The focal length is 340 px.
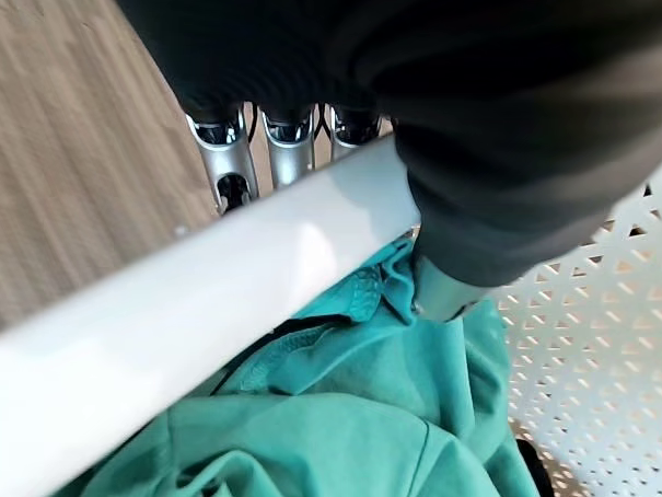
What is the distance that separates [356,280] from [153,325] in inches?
2.29

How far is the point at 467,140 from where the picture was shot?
0.205ft

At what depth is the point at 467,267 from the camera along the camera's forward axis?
87 millimetres

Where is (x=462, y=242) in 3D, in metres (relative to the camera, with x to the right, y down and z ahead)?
(0.031, -0.001, 0.081)

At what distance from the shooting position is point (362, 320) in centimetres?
11.1

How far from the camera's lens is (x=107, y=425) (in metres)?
0.07

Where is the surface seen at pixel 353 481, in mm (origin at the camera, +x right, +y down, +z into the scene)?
(8, 78, 110)

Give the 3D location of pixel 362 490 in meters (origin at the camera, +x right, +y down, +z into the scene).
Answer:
(0.011, 0.081, 0.110)

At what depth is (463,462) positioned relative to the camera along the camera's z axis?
12.4 cm

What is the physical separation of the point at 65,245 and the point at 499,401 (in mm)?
749

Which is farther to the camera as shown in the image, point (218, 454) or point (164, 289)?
point (218, 454)

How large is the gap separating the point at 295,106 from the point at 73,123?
86.8 centimetres

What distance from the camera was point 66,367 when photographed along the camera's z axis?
68mm

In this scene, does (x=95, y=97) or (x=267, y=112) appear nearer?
(x=267, y=112)

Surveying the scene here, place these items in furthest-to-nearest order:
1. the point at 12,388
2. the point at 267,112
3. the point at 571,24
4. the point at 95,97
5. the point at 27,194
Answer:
the point at 95,97 > the point at 27,194 > the point at 267,112 > the point at 12,388 > the point at 571,24

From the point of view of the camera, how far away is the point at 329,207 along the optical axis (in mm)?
86

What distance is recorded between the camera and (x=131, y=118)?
82.8 centimetres

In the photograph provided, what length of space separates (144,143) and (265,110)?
876 millimetres

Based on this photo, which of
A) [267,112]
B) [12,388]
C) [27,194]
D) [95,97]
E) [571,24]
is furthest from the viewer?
[95,97]

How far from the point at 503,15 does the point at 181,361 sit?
85 mm

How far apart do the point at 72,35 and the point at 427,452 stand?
3.554ft

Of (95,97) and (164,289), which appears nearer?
(164,289)

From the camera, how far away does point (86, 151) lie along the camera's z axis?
2.390 feet
